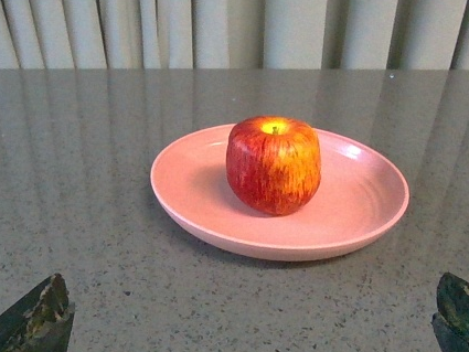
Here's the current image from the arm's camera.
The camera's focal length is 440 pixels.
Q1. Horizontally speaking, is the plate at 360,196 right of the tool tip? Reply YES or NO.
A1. YES.

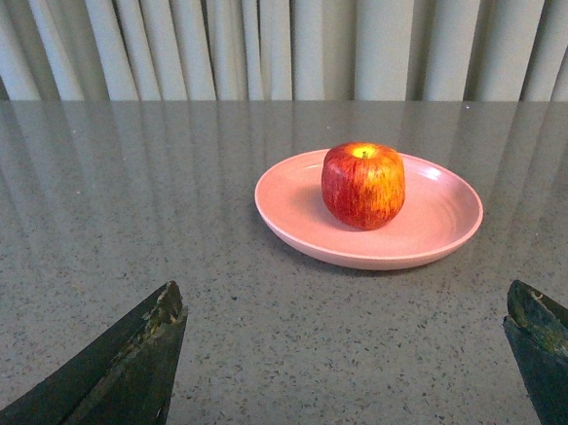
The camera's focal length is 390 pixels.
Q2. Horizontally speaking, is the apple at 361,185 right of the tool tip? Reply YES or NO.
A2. YES.

